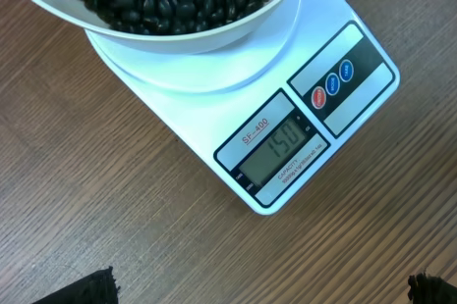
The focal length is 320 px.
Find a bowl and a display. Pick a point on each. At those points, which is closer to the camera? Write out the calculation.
Bowl: pixel (206, 40), depth ~ 14.4 cm
Display: pixel (278, 147), depth ~ 22.7 cm
Depths: 14.4 < 22.7
Answer: bowl
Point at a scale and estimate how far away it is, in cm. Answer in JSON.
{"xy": [265, 101], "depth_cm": 22.1}
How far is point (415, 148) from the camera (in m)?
0.262
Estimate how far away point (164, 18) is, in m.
0.184
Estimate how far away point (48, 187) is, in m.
0.225
